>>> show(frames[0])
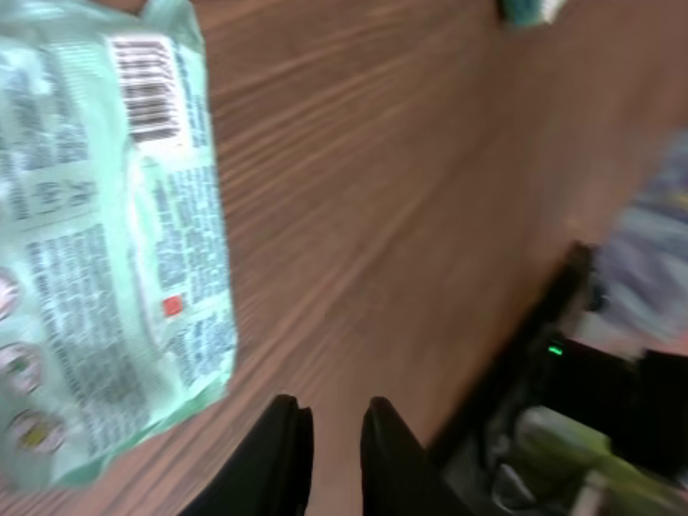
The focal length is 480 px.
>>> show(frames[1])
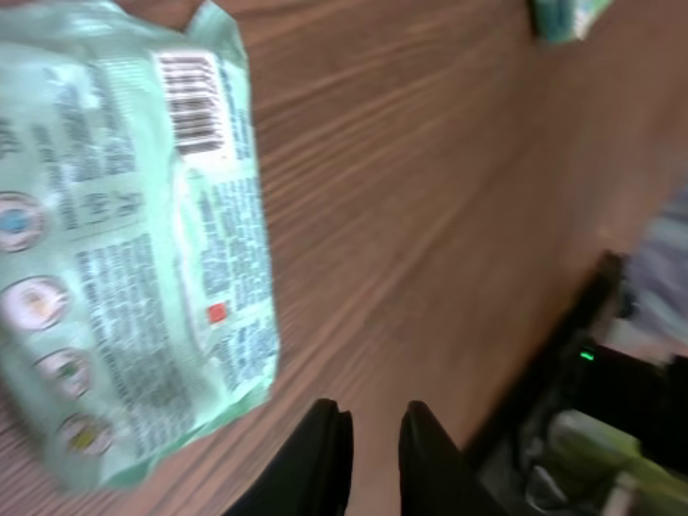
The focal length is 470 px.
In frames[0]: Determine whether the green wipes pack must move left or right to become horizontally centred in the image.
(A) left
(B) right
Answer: (B) right
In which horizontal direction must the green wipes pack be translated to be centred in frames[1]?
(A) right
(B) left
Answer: (A) right
